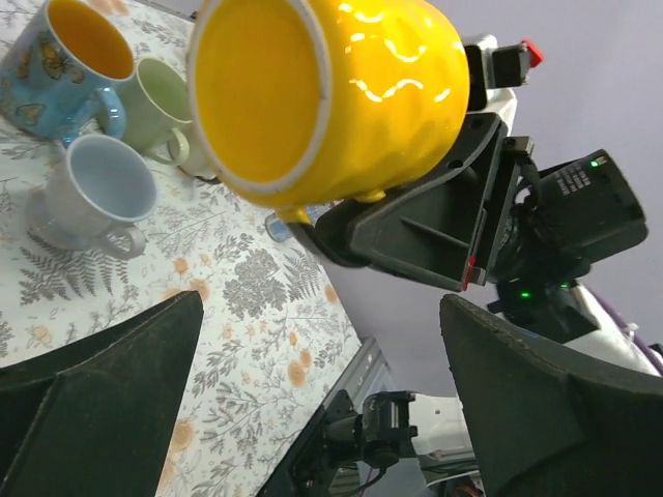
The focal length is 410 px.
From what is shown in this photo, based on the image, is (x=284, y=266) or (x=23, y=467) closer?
(x=23, y=467)

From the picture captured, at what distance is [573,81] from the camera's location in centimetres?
62.7

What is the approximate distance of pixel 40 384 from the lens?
2.61 inches

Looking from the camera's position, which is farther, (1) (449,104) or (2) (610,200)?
(2) (610,200)

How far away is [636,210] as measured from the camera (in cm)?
25.4

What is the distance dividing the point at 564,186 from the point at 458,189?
10.0 centimetres

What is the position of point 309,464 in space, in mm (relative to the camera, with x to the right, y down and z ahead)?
(-19, 290, 551)

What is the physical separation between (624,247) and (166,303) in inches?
11.83

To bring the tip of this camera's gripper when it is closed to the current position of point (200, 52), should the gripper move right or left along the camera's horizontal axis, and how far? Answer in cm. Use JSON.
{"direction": "left", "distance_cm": 4.4}

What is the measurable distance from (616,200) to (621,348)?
171mm

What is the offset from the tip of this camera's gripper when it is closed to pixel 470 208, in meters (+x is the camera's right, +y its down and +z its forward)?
(0.082, -0.042, 0.073)

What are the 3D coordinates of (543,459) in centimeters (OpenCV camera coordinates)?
(4.3, 4.1, 7.9)

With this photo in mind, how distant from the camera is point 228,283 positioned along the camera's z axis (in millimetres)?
567

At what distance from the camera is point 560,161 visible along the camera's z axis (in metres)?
0.660

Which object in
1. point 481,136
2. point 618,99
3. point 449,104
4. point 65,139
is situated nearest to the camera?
point 449,104

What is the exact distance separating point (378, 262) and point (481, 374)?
0.283 ft

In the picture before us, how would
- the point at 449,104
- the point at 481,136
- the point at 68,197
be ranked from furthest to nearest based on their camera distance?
the point at 68,197 → the point at 481,136 → the point at 449,104

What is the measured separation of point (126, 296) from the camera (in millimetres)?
429

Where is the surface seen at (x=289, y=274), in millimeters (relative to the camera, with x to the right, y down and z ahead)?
(-58, 39, 702)

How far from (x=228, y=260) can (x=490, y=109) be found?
424mm

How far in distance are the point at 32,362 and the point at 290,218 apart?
95 millimetres

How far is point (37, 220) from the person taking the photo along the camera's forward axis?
1.230 feet

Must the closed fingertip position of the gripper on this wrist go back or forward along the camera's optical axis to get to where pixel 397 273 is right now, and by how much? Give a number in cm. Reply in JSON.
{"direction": "forward", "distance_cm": 7.4}

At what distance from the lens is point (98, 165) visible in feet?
1.235

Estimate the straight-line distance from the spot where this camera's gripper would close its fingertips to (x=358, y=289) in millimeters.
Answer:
700

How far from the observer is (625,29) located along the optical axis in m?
0.589

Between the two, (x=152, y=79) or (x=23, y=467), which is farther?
(x=152, y=79)
